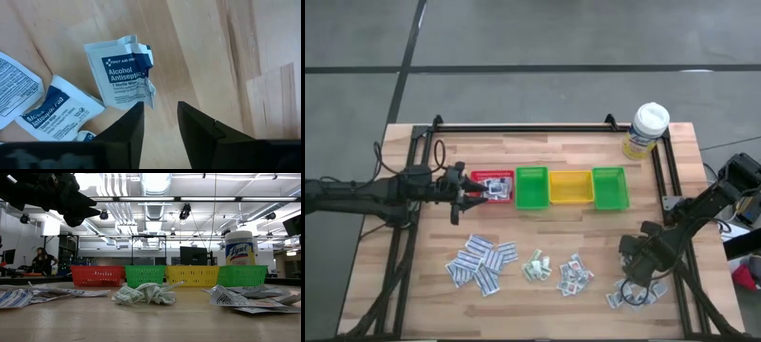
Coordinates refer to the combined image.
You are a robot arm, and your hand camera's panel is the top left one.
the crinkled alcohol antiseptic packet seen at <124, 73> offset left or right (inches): left 1
